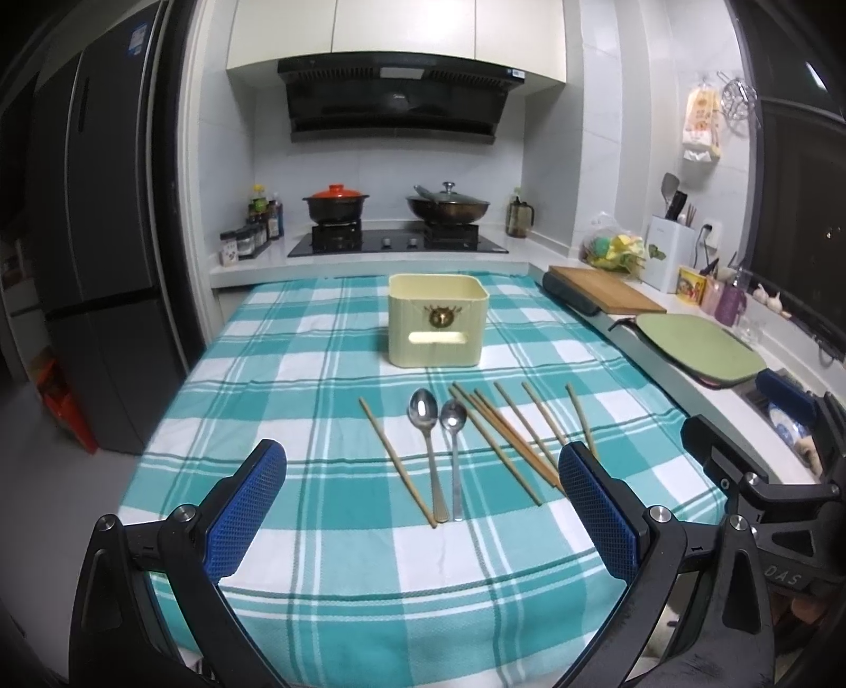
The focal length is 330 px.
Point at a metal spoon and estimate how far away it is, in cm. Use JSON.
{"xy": [453, 414], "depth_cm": 42.4}
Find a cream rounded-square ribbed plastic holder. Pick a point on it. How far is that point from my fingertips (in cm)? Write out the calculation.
Where the fingertips would meet: at (419, 435), depth ~ 13.1 cm
Cream rounded-square ribbed plastic holder: at (436, 314), depth ~ 49.8 cm
Ahead = object depth - fingertip depth = 49.8 - 13.1 = 36.7 cm
Right of the fingertips ~ 2.5 cm
Down from the fingertips ~ -9.0 cm
Distance = sqrt(ahead**2 + right**2 + down**2) = sqrt(36.7**2 + 2.5**2 + (-9.0)**2) = 37.9 cm
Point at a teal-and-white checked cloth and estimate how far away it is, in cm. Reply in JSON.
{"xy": [345, 588], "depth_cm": 22.5}
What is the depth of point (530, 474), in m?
0.35
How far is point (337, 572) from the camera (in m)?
0.24
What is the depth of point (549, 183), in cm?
115.7
